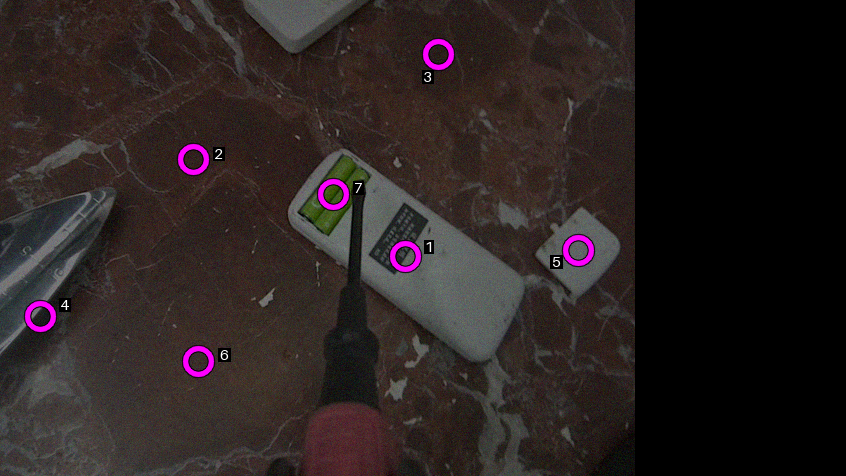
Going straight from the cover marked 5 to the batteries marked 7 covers 15 cm.
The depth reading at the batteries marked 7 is 25 cm.
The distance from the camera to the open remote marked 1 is 23 cm.
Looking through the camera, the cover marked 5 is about 26 cm away.
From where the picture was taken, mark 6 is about 23 cm away.
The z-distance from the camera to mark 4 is 23 cm.
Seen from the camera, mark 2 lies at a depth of 26 cm.
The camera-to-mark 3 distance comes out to 30 cm.
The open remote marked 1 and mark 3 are 15 cm apart.
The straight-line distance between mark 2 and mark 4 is 11 cm.
